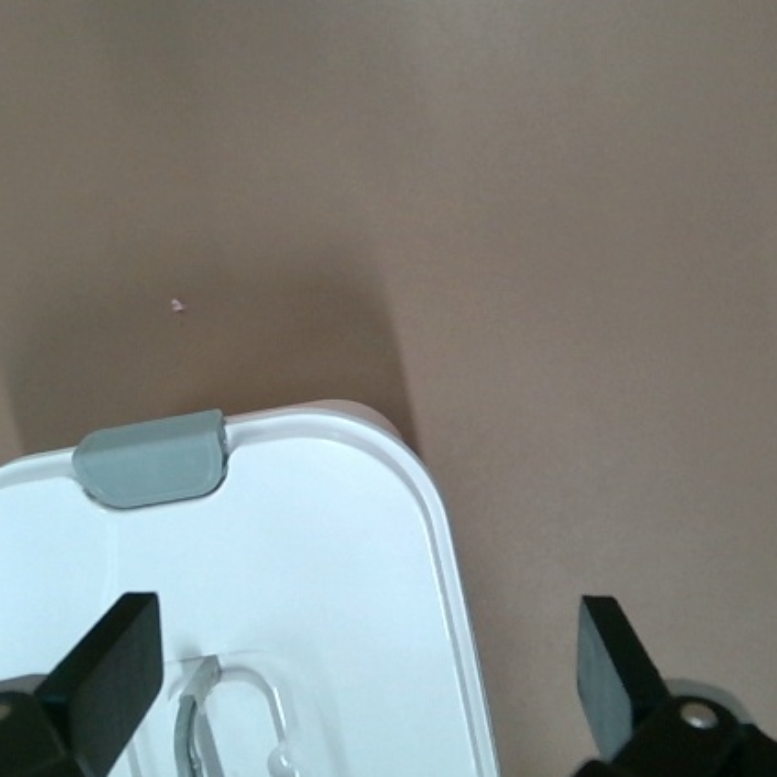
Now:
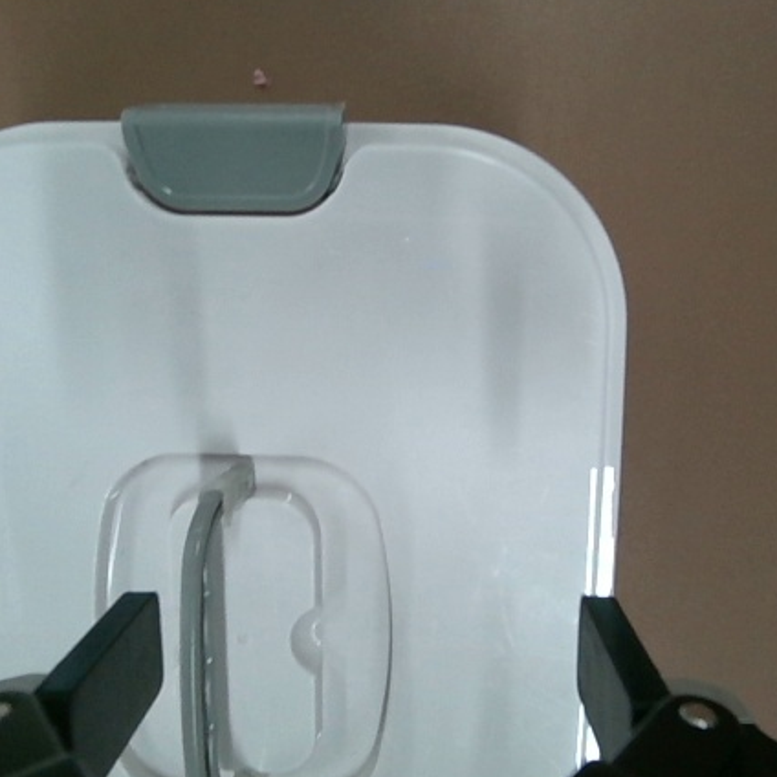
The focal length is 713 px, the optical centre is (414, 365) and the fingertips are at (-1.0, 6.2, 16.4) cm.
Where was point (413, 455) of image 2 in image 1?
[320, 635]
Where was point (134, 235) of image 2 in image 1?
[100, 533]
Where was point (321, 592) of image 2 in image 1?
[283, 731]
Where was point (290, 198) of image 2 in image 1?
[196, 489]
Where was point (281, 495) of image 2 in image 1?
[239, 676]
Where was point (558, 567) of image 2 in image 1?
[438, 692]
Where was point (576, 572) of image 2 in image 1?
[452, 693]
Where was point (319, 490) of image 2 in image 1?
[265, 665]
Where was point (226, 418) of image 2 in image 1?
[189, 636]
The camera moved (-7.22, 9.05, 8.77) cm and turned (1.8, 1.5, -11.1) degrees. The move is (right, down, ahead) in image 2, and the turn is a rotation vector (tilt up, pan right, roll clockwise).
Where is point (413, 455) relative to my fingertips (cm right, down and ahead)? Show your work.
In image 1: (320, 635)
Lens distortion: small
With the camera's turn undone = (320, 635) rotated by (-1.8, -1.5, 11.1) degrees = (246, 637)
Parallax in y = 637 - 455 = 182 px
Pixels from centre = 637 - 365 = 272 px
Depth = (focal length * move down - pixels from centre * move ahead) / parallax = (713 * 9.05 - 272 * 8.77) / 182 = (6452.65 - 2385.44) / 182 = 4067.21 / 182 = 22.3 cm
Right of the camera = (x - centre x) * depth / focal length = (413 - 414) * 22.3 / 713 = 0.0 cm
Down from the camera = (y - centre y) * depth / focal length = (455 - 365) * 22.3 / 713 = 2.8 cm
From the fingertips = (right, down, depth) - fingertips = (0.0, 2.8, 22.3) - (-1.0, 6.2, 16.4) = (1.0, -3.4, 5.9) cm
Between the fingers? no
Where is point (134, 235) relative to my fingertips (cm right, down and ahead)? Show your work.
In image 1: (100, 533)
Lens distortion: small
With the camera's turn undone = (100, 533) rotated by (-1.8, -1.5, 11.1) degrees = (46, 492)
Parallax in y = 492 - 235 = 257 px
Pixels from centre = 492 - 365 = 127 px
Depth = (focal length * move down - pixels from centre * move ahead) / parallax = (713 * 9.05 - 127 * 8.77) / 257 = (6452.65 - 1113.79) / 257 = 5338.86 / 257 = 20.8 cm
Right of the camera = (x - centre x) * depth / focal length = (134 - 414) * 20.8 / 713 = -8.2 cm
Down from the camera = (y - centre y) * depth / focal length = (235 - 365) * 20.8 / 713 = -3.8 cm
From the fingertips = (right, down, depth) - fingertips = (-8.2, -3.8, 20.8) - (-1.0, 6.2, 16.4) = (-7.2, -10.0, 4.4) cm
Between the fingers? no
